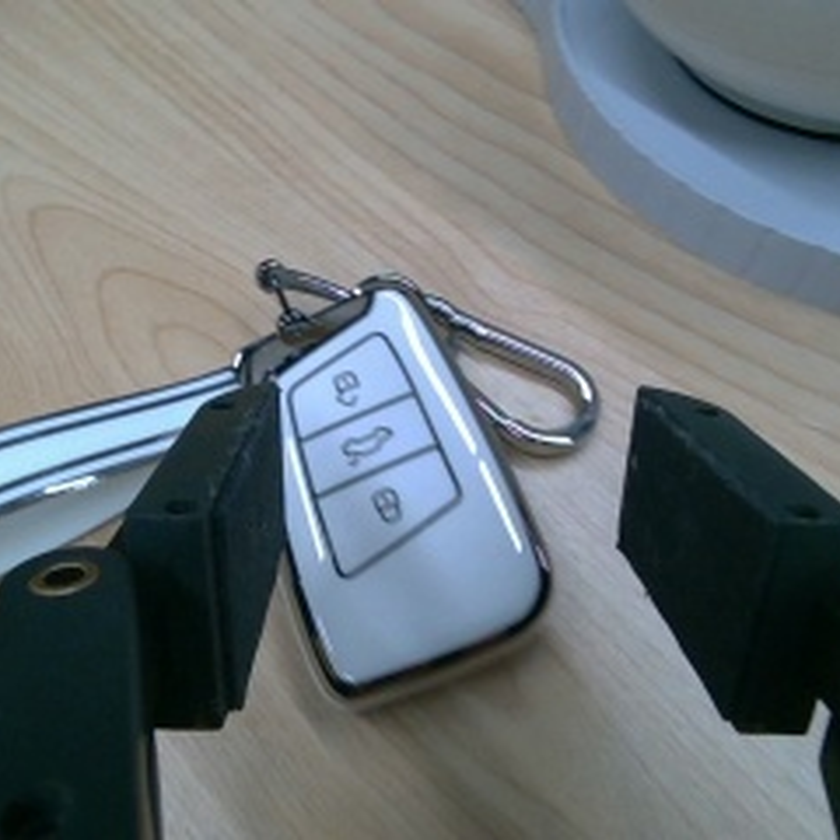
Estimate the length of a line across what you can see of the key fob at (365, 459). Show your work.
Real size ~ 6.1 cm
Edges: (317, 345), (456, 670)
Size in the image = sqrt((456 - 317)**2 + (670 - 345)**2) = 353 px
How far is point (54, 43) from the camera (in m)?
0.215
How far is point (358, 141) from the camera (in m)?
0.188
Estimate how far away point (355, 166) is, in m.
0.184
